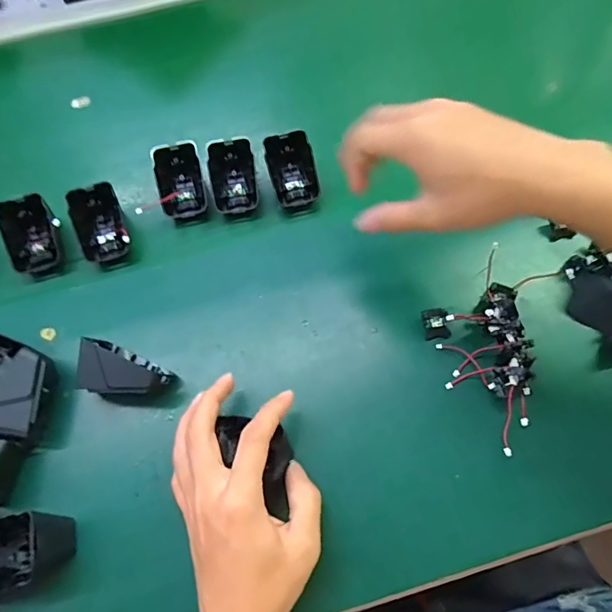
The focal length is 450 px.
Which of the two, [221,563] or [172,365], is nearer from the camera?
[221,563]

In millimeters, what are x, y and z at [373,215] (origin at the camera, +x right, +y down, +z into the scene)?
(47, -63, 312)

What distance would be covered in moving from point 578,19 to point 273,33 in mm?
571

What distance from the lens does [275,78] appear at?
986 millimetres

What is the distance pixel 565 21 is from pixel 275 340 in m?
0.864

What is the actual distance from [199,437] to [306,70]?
92.4cm

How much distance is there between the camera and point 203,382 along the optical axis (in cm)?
36.4

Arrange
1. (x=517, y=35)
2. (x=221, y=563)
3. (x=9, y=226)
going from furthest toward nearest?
(x=517, y=35), (x=9, y=226), (x=221, y=563)

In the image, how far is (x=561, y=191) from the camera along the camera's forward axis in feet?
0.780

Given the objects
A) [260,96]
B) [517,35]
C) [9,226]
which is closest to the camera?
[9,226]

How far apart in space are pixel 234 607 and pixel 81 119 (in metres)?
0.829

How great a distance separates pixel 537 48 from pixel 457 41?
15.6 cm

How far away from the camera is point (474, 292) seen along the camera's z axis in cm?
37.8

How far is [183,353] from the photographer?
372 millimetres

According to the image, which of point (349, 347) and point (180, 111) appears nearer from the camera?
point (349, 347)

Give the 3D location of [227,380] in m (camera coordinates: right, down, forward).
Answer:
(-0.057, 0.054, 0.323)

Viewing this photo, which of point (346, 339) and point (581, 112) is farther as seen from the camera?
point (581, 112)

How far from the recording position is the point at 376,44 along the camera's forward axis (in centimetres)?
95.7

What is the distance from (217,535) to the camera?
263 mm

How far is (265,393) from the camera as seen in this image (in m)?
0.355

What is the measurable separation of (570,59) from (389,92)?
1.187 feet

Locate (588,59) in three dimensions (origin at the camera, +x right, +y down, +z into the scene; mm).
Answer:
(543, -473, 859)

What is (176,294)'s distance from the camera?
0.403m
